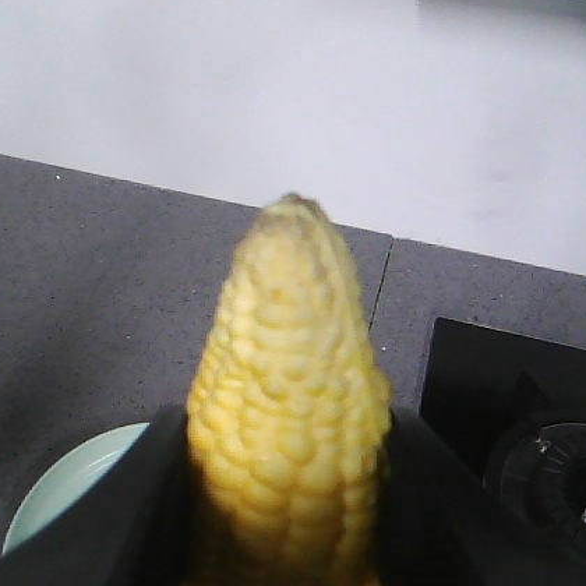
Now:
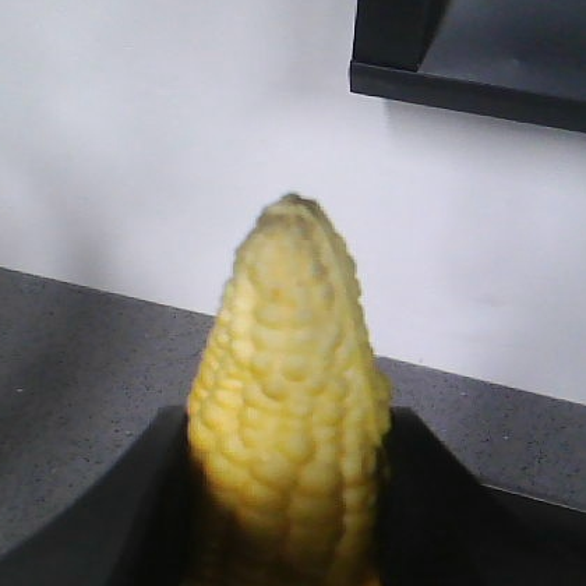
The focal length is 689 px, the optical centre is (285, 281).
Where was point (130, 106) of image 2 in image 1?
[202, 5]
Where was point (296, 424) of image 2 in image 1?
moved
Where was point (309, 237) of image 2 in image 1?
moved
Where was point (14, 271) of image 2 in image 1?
[85, 172]
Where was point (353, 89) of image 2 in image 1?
out of view
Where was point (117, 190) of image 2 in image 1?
[184, 86]
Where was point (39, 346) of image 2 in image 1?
[112, 229]
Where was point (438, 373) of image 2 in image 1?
[454, 250]
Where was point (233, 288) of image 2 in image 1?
moved
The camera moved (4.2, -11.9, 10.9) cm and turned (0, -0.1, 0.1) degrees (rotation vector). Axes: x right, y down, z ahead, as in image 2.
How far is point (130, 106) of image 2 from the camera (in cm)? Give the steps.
In image 1: (202, 5)
Lens distortion: small
With the camera's turn undone = (202, 5) rotated by (0, 0.1, -0.1) degrees = (203, 5)
Shift in y = 5 - 106 = -101 px
Pixels from centre = 5 - 281 = -276 px
Depth = (focal length × move down - pixels from centre × move ahead) / shift = (689 × (-11.9) - (-276) × 10.9) / (-101) = (-8199.1 - (-3008.4)) / (-101) = -5190.7 / (-101) = 51.4 cm
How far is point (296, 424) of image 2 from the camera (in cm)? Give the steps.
In image 1: it moved, so can't triangulate
Depth by eye ≈ 9.4 cm
